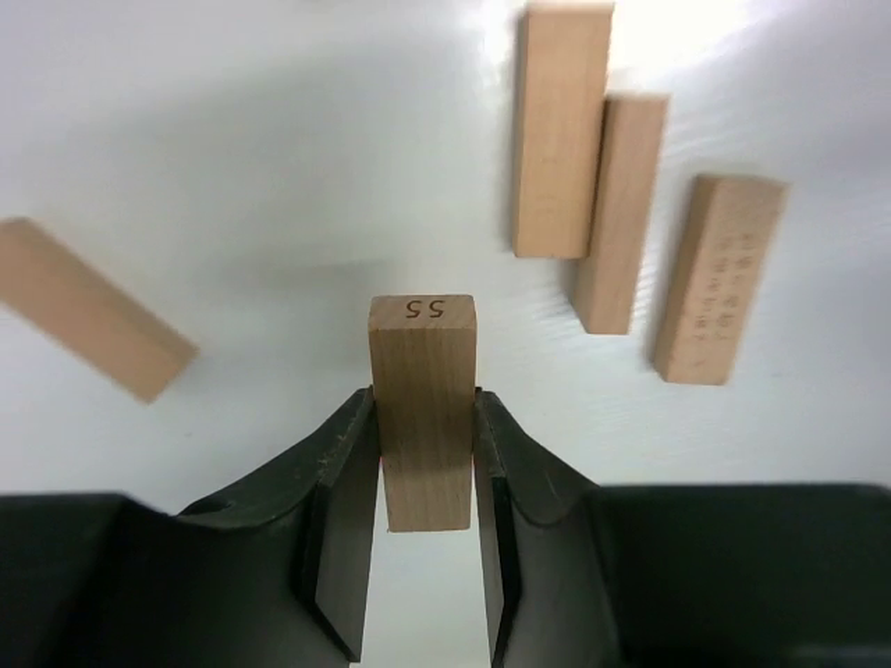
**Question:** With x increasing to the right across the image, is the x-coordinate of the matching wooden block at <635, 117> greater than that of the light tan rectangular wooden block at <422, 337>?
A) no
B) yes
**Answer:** B

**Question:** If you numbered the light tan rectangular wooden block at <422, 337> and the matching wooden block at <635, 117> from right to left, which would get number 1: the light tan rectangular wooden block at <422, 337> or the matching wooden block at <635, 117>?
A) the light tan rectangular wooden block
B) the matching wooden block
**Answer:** B

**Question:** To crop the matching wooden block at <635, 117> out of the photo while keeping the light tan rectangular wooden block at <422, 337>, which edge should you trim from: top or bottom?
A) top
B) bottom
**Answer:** A

